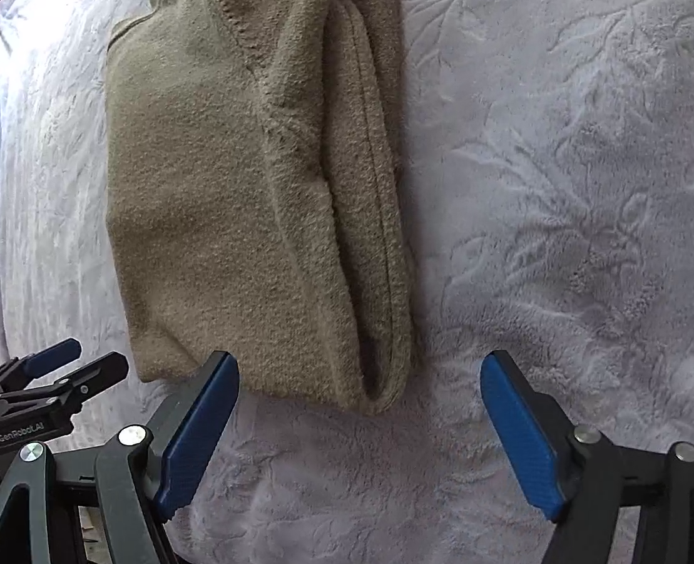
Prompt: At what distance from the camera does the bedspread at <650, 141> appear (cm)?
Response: That's 8 centimeters.

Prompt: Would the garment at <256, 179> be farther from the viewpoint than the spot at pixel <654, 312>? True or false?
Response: True.

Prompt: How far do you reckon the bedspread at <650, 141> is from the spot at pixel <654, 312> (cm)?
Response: Estimated: 5 centimeters.

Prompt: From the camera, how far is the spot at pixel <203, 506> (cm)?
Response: About 24 centimeters from the camera.

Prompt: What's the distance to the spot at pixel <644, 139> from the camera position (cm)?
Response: About 8 centimeters from the camera.

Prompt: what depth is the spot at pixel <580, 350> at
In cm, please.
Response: 10 centimeters.

